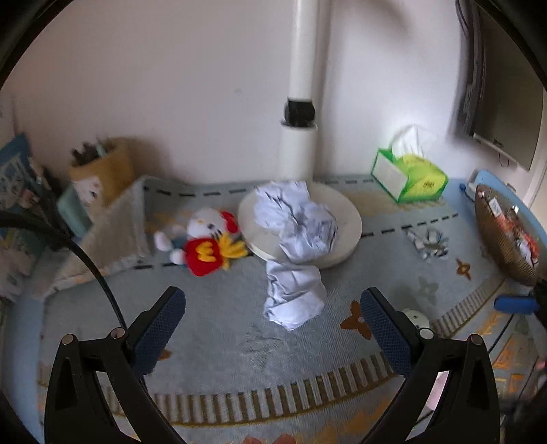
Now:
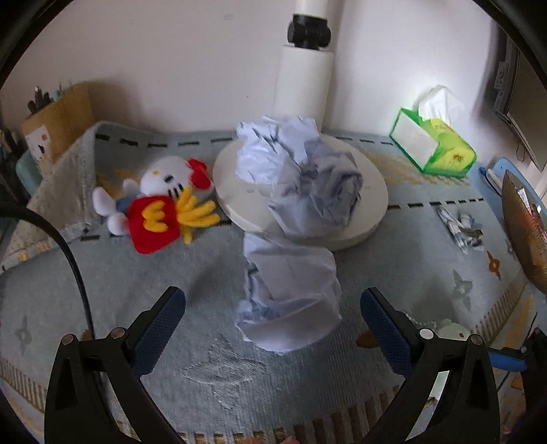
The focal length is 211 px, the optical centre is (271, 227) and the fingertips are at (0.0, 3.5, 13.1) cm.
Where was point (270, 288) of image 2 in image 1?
[284, 289]
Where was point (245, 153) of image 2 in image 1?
[261, 208]
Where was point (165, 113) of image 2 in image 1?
[191, 168]
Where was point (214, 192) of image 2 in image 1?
[241, 234]
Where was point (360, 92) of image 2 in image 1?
[343, 142]
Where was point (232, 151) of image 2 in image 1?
[250, 204]
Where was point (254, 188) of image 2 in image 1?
[268, 231]
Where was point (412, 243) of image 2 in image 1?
[383, 259]
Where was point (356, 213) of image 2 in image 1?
[334, 244]
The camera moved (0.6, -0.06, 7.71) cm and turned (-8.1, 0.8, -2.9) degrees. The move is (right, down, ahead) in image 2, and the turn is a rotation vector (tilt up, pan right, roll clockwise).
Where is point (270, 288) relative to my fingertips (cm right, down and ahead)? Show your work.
Match in image 1: (284, 289)
Lens distortion: too large to triangulate
Depth: about 8.6 cm
Right of the camera = (x - centre x) * depth / focal length = (270 - 271) * 8.6 / 211 = 0.0 cm
Down from the camera = (y - centre y) * depth / focal length = (288 - 227) * 8.6 / 211 = 2.5 cm
From the fingertips = (right, down, depth) - fingertips = (0.0, 2.5, 8.6) - (0.0, 3.5, 13.1) = (0.0, -1.0, -4.5) cm
Between the fingers? no
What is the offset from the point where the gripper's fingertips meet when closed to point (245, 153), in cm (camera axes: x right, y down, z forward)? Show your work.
Match in image 1: (261, 208)
Lens distortion: too large to triangulate
Depth: about 13.8 cm
Right of the camera: about -1.8 cm
Down from the camera: about -5.1 cm
From the fingertips = (right, down, depth) - fingertips = (-1.8, -5.1, 13.8) - (0.0, 3.5, 13.1) = (-1.8, -8.6, 0.7) cm
Between the fingers? no
